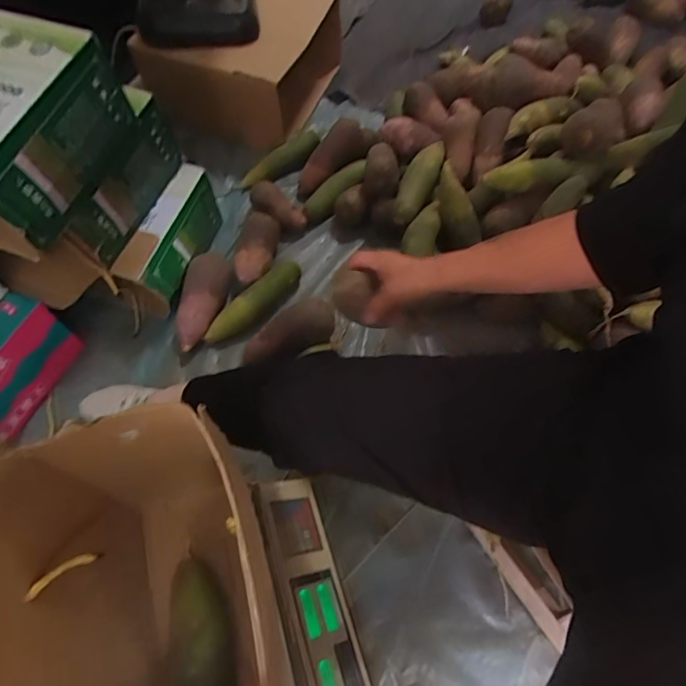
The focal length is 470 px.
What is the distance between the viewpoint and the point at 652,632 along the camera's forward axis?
0.341m

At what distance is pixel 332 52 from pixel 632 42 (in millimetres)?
762

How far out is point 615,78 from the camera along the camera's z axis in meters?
1.071

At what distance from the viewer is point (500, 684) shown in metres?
0.590

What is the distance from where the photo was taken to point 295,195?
1027mm

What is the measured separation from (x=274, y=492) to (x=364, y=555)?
16.2 centimetres

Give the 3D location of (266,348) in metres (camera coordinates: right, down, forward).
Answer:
(-0.130, 0.010, 0.789)

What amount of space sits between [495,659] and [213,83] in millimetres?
1135

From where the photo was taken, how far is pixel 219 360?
0.866m

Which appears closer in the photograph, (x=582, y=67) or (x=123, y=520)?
(x=123, y=520)

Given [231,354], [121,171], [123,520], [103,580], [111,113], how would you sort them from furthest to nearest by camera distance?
[231,354] > [121,171] > [111,113] > [123,520] > [103,580]

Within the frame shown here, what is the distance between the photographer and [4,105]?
576mm

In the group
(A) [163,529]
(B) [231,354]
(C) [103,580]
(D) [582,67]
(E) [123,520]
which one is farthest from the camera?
(D) [582,67]

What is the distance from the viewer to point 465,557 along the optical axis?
680mm

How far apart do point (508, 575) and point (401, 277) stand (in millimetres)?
429

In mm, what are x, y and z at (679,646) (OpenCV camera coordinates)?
(246, 222, 330)

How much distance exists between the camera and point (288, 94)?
3.422 ft

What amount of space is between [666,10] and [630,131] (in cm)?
76.8

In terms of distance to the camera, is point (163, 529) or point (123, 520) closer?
point (123, 520)

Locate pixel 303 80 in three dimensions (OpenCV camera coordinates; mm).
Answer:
(-90, -601, 1097)

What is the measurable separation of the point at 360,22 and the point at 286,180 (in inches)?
25.42

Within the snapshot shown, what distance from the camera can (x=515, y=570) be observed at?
0.619 metres

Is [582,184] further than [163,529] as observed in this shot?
Yes
